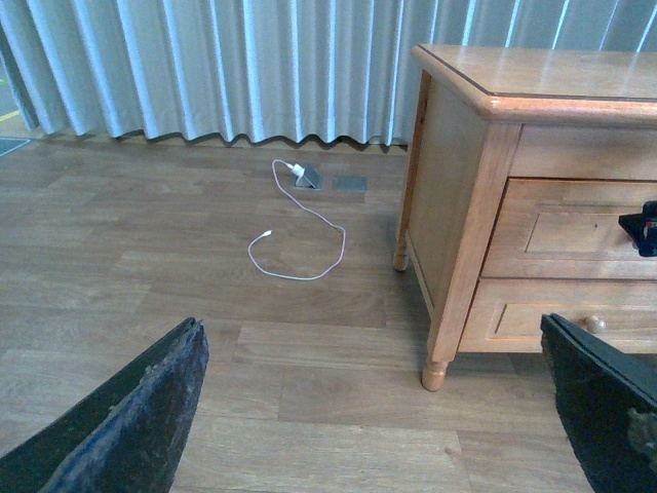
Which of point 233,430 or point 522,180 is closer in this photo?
point 522,180

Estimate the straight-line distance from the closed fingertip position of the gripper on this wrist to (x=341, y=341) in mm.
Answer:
737

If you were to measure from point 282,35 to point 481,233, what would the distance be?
4.368 feet

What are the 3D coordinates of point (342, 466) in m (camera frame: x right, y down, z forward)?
(0.021, 0.319, 0.605)

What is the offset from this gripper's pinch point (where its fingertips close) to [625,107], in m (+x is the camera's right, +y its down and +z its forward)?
(0.297, -0.170, 0.316)

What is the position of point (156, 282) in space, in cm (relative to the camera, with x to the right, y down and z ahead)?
(-40.6, 7.4, 96.6)

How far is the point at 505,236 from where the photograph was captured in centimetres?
52.0

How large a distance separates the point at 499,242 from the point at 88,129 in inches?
71.67

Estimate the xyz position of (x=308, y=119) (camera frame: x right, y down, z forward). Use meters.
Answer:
(-0.083, -0.556, 1.721)

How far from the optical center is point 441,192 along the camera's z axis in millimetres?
626

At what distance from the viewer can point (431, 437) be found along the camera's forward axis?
645mm

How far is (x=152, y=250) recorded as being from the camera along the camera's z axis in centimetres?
107.9

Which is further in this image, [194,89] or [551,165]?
[194,89]

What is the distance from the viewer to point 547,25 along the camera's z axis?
1.397m

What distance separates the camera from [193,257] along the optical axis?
105.6cm

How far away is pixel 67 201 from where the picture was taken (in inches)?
51.18

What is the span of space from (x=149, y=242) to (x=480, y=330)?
0.880 metres

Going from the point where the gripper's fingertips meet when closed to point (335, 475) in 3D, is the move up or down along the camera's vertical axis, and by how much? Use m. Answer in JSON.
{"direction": "down", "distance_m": 0.304}

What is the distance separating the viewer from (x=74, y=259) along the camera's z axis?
1.038m

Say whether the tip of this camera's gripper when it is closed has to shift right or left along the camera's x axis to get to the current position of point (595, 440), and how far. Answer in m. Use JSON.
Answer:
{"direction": "right", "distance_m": 0.045}

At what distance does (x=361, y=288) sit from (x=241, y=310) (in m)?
0.280

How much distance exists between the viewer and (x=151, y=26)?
149.2 cm

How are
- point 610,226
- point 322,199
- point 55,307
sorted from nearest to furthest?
point 610,226 → point 55,307 → point 322,199

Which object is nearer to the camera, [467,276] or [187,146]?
[467,276]

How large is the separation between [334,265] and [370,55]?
3.116 ft

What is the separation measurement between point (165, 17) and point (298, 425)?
4.812 ft

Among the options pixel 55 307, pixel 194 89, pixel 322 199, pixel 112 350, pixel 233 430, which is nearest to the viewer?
pixel 233 430
